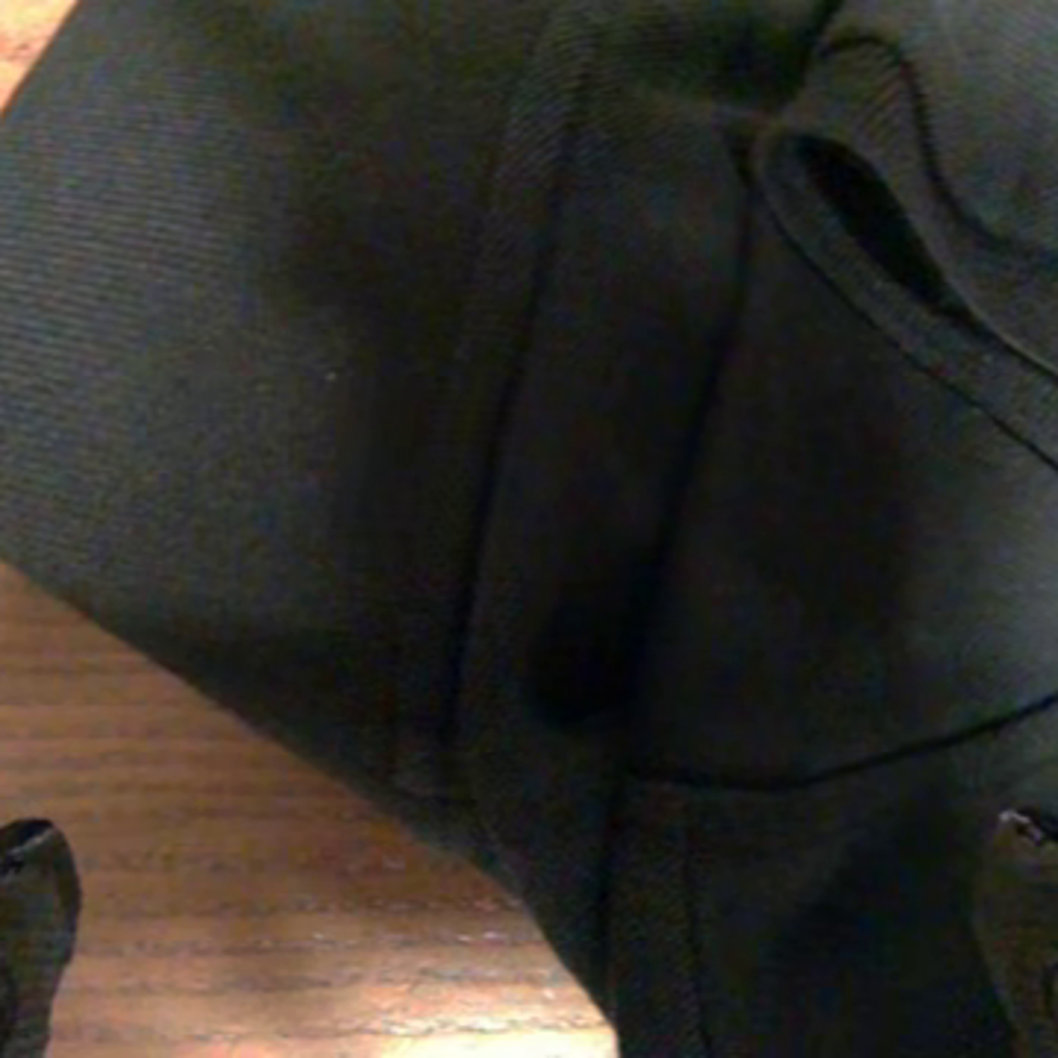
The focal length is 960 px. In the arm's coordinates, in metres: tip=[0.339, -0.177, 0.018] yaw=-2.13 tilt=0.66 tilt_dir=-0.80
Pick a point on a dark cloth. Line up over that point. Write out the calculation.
Dark cloth: at (730, 412)
Going straight down, the gripper lands at: (513, 861)
Gap right in the picture ≈ 0.023 m
Gap up in the picture ≈ 0.048 m
Picture right, in the arm's axes = (cos(yaw), sin(yaw)) = (cos(-2.13), sin(-2.13)) = (-0.531, -0.848)
Picture up, in the arm's axes = (-sin(yaw), cos(yaw)) = (0.848, -0.531)
Move = gap right × picture right + gap up × picture up = 0.023 × (-0.531, -0.848) + 0.048 × (0.848, -0.531) = (0.028, -0.045) m
New position = tip + move = (0.339, -0.177) + (0.028, -0.045) = (0.367, -0.222) m
Length of the move = √(0.028² + (-0.045)²) = 0.053 m
Lined up before moving (within 0.02 m)? 0.053 ≥ 0.02, so no
